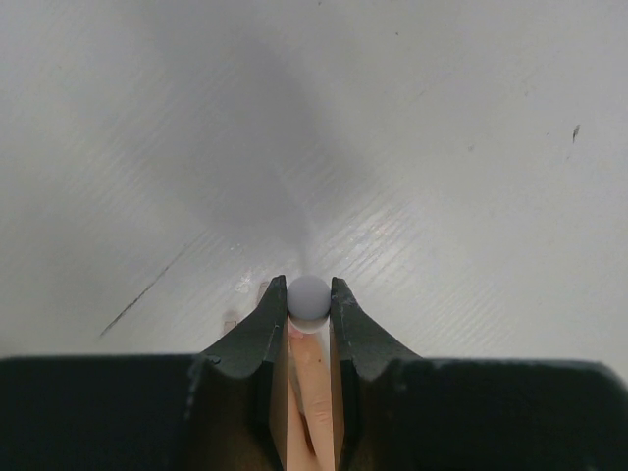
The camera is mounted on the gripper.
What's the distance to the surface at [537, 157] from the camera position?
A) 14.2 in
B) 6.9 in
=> B
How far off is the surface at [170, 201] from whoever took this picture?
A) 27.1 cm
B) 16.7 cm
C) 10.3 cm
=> B
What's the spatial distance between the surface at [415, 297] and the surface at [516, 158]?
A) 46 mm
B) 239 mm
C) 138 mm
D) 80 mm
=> D
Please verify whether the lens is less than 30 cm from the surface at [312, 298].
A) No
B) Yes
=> B
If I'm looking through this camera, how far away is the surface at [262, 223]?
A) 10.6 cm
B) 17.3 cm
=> B
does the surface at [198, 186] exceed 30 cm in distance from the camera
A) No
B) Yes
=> A
